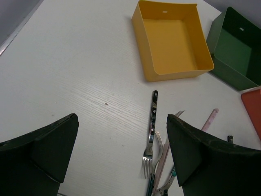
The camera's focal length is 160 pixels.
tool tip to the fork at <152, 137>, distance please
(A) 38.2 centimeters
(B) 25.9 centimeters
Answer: (B) 25.9 centimeters
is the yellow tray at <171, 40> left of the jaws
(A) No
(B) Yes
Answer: (A) No
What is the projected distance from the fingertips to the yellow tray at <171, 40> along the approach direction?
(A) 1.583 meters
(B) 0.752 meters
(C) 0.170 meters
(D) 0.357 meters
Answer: (D) 0.357 meters
